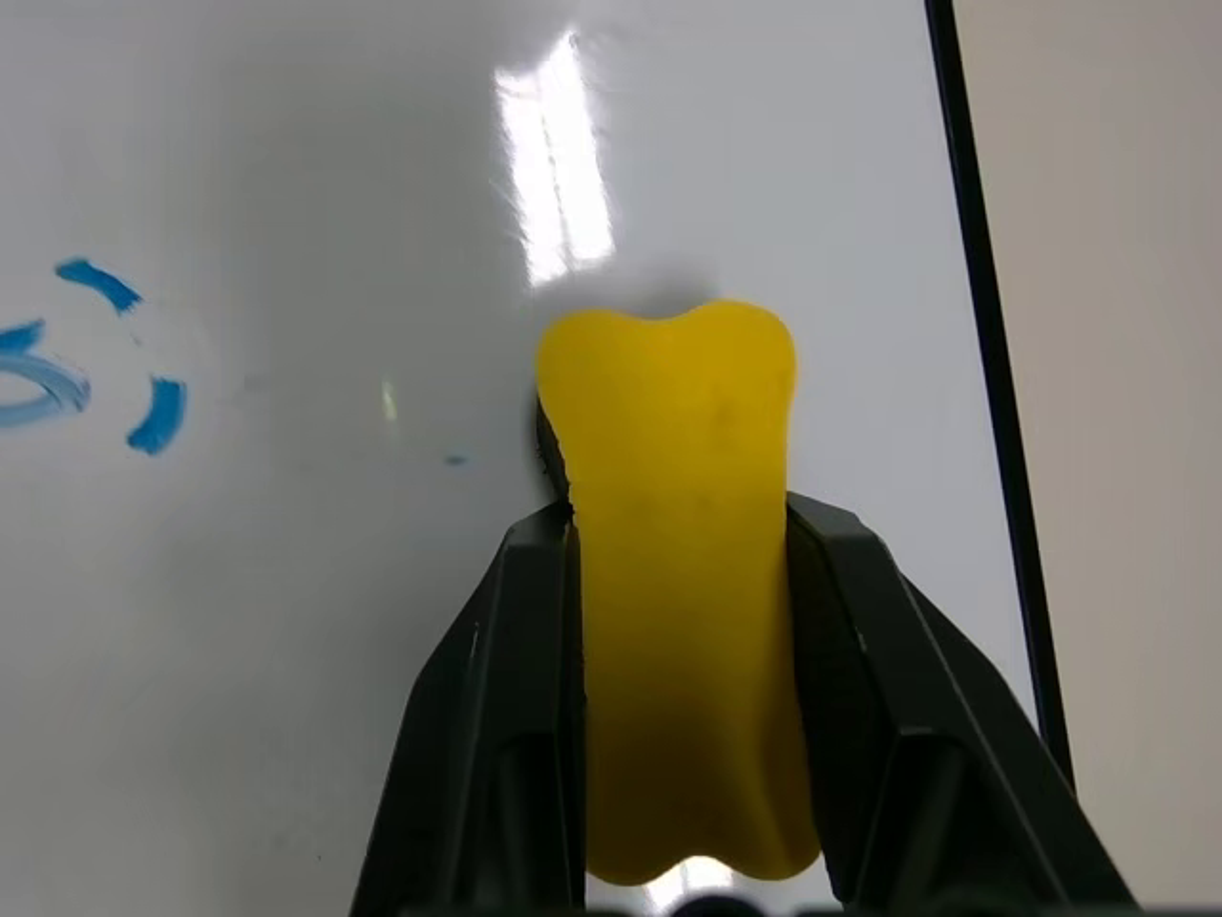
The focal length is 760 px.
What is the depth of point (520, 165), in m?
0.102
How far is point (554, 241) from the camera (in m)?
0.103
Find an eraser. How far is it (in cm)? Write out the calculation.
Location: (674, 574)
Edges: (663, 319), (691, 857)
Span in pixels = sqrt((691 - 663)^2 + (857 - 319)^2) = 539 px
Actual span ≈ 6.1 cm
Depth = focal length * actual span / span in pixels = 760 * 6.1 / 539 = 8.6 cm
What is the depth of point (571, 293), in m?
0.104
